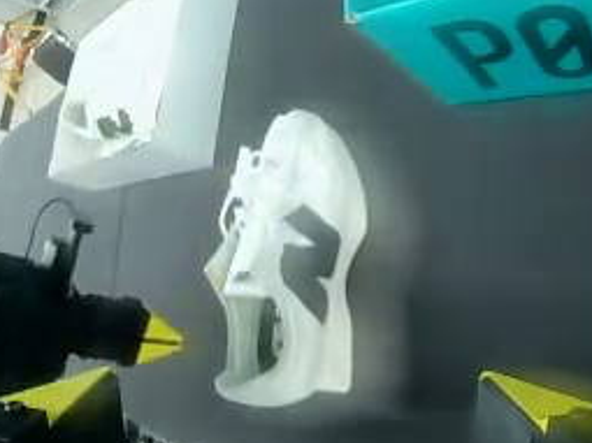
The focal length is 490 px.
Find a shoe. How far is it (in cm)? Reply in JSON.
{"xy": [291, 221], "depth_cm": 42.2}
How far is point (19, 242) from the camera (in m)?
1.182
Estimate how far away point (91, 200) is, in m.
0.886
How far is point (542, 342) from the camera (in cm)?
33.5
